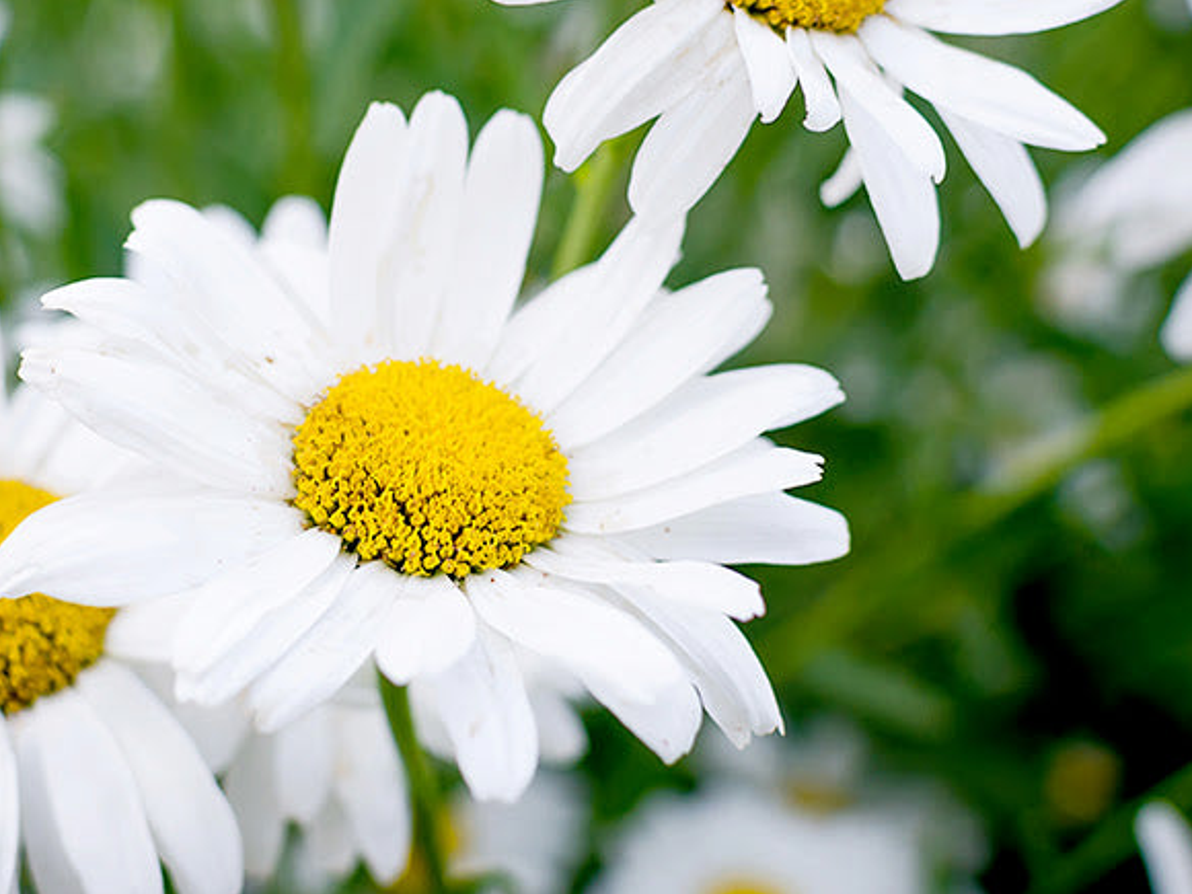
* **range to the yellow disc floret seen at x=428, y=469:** 17.3 cm
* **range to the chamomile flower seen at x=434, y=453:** 17.4 cm
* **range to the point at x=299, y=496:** 17.5 cm
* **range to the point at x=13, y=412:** 19.8 cm
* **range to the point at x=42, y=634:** 18.0 cm
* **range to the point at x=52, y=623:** 18.0 cm
